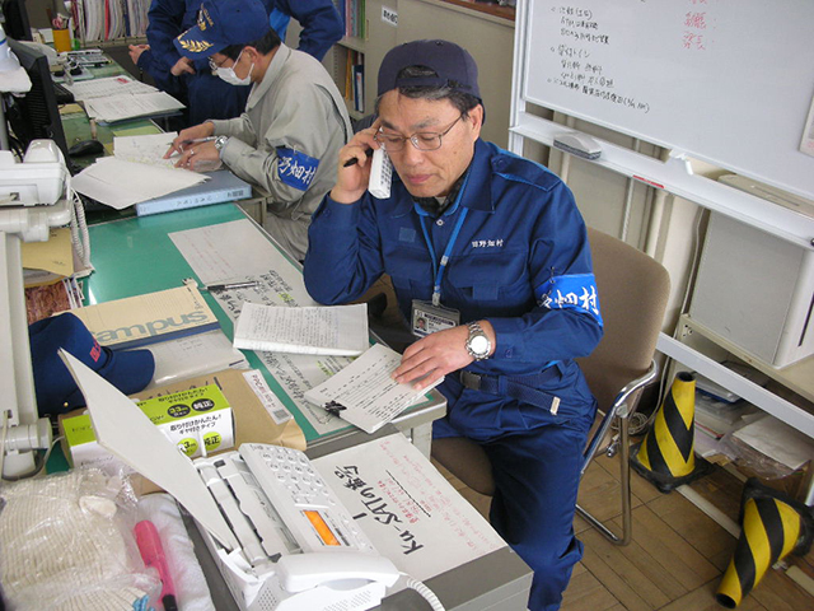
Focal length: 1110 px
> Wider than 0.3 m? I mean the navy baseball cap located at <85, 351>.
Nope.
> The length of the printed document located at <368, 390> is what?
I'd say 0.28 m.
> Estimate the actual length of the navy baseball cap located at <85, 351>.
About 0.24 m.
